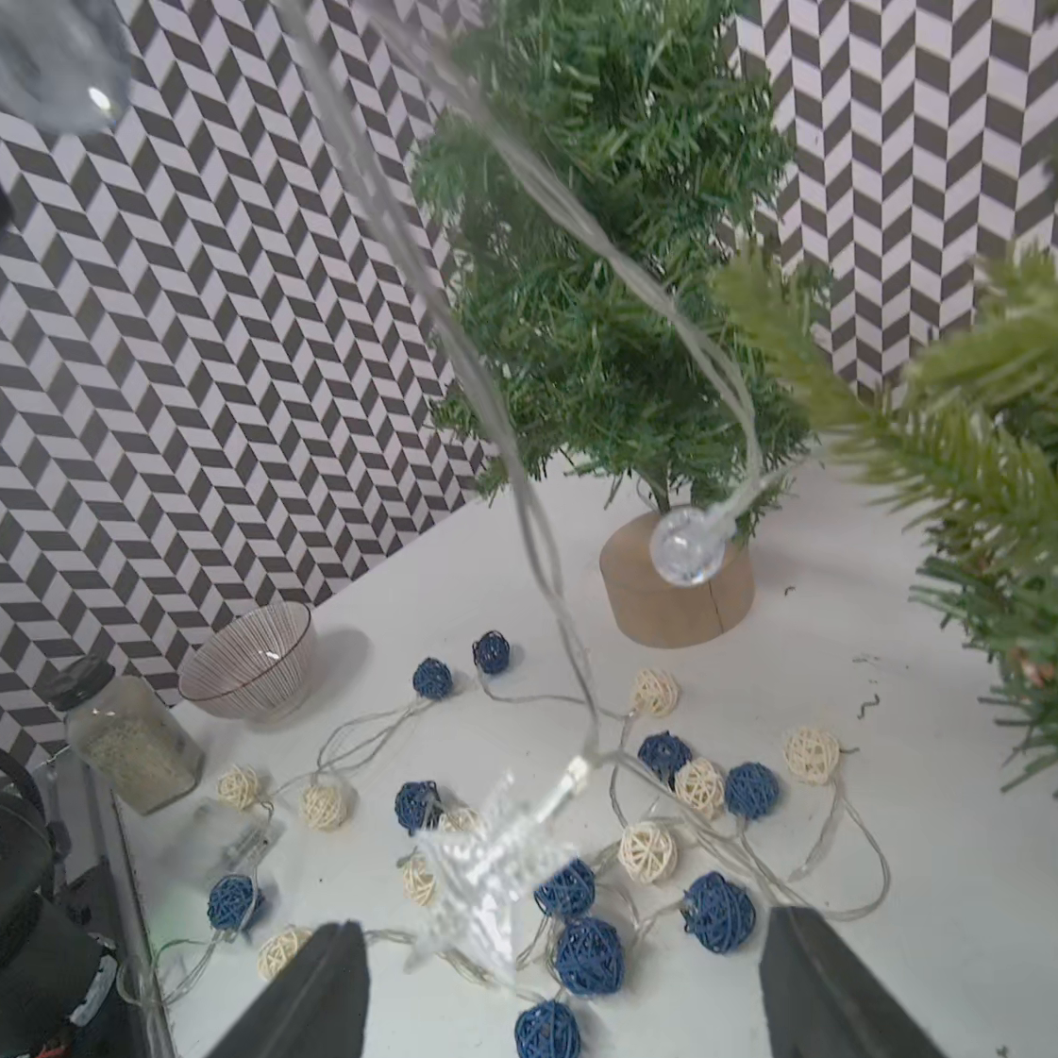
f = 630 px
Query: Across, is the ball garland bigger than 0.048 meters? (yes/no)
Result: no
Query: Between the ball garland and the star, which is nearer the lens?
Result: the ball garland
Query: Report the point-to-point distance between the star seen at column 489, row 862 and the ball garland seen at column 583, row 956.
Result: approx. 0.079 meters
